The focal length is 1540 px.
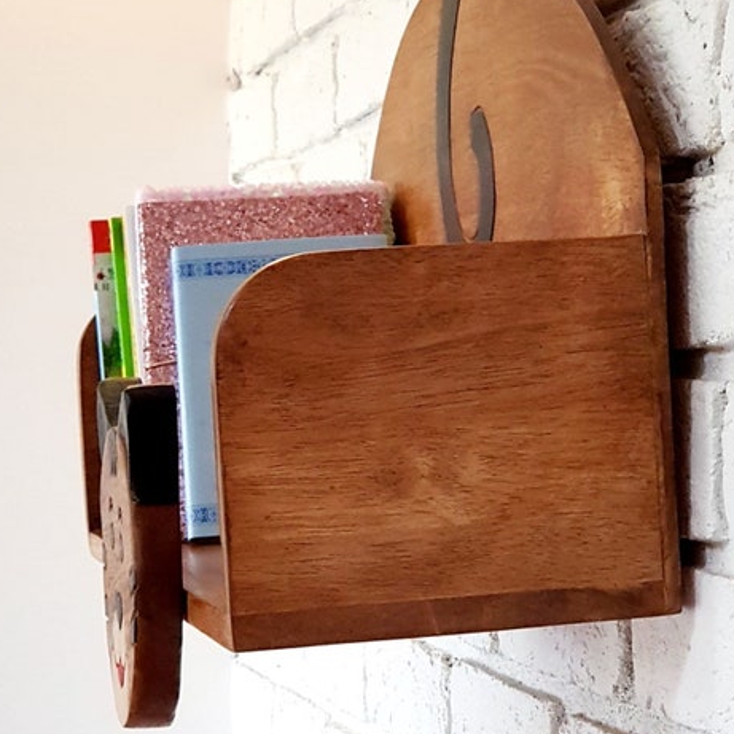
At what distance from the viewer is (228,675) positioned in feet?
4.85

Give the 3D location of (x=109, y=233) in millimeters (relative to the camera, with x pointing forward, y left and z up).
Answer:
(932, 156, 81)

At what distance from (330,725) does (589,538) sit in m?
0.59

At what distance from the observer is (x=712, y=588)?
692mm

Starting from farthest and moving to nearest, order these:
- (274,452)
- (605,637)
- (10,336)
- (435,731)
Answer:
(10,336)
(435,731)
(605,637)
(274,452)

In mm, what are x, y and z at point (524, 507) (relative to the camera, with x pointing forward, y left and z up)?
(648, -66, -59)

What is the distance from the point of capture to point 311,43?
1.27m

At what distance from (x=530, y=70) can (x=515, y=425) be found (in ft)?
0.68

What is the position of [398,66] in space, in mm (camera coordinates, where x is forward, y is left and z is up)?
(937, -19, 182)

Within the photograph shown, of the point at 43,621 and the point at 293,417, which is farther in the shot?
the point at 43,621

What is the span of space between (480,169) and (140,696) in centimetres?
33

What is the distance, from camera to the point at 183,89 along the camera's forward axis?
4.86 feet

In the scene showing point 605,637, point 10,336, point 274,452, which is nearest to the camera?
point 274,452

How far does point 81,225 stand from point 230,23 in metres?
0.24

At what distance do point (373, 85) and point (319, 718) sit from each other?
50cm

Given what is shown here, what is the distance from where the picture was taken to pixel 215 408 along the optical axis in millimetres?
605

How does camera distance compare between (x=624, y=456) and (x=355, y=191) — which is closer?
(x=624, y=456)

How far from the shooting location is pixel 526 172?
0.77 meters

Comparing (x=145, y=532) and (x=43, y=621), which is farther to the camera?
(x=43, y=621)

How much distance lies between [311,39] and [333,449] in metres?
0.72

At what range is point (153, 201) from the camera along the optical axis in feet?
2.62

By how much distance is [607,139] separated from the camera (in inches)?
27.8

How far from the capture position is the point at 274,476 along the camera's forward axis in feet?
2.01
